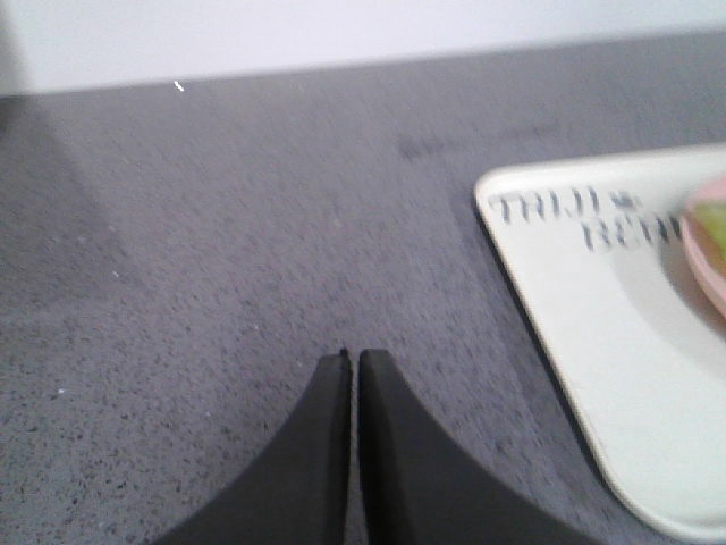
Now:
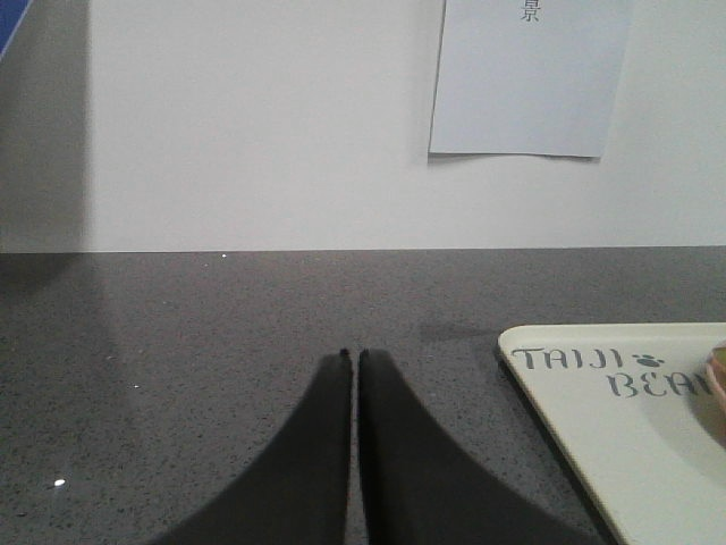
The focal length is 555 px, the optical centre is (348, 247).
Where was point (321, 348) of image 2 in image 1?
[296, 209]
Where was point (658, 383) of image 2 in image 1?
[632, 230]
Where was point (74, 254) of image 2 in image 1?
[12, 99]
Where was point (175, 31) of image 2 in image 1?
out of view
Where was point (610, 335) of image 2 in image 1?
[590, 171]
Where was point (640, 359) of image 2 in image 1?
[617, 200]
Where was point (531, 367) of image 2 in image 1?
[507, 220]
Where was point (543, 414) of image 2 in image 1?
[516, 281]
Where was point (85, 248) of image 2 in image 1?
[22, 88]
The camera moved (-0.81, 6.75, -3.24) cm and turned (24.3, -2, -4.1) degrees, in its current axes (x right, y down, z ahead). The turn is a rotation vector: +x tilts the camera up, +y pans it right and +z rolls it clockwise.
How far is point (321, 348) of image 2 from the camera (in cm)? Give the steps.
Match in image 1: (296, 209)
Lens distortion: small
Corrected for the turn = (296, 209) rotated by (-24.3, 2, 4.1) degrees = (307, 450)
Parallax in y = 450 - 348 = 102 px
Pixels from centre = 450 - 247 = 203 px
Depth = (focal length * move down - pixels from centre * move ahead) / parallax = (555 * 6.75 - 203 * (-3.24)) / 102 = (3746.25 - (-657.72)) / 102 = 4403.97 / 102 = 43.2 cm
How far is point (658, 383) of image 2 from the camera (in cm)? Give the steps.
Match in image 1: (632, 230)
Lens distortion: small
Corrected for the turn = (632, 230) rotated by (-24.3, 2, 4.1) degrees = (676, 504)
Parallax in y = 504 - 383 = 121 px
Pixels from centre = 504 - 247 = 257 px
Depth = (focal length * move down - pixels from centre * move ahead) / parallax = (555 * 6.75 - 257 * (-3.24)) / 121 = (3746.25 - (-832.68)) / 121 = 4578.93 / 121 = 37.8 cm
